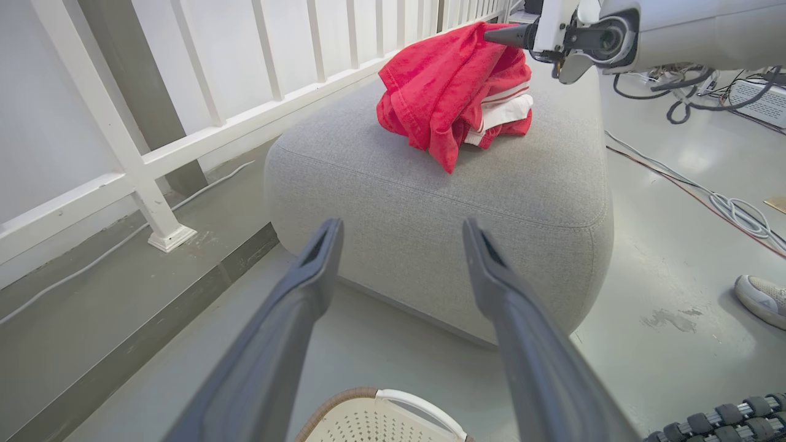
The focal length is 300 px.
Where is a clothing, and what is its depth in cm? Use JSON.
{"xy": [442, 86], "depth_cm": 34.7}
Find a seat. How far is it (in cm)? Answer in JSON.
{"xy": [430, 185], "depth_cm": 38.3}
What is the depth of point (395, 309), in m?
0.602
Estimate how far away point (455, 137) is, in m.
0.382
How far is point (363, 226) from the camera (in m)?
0.425
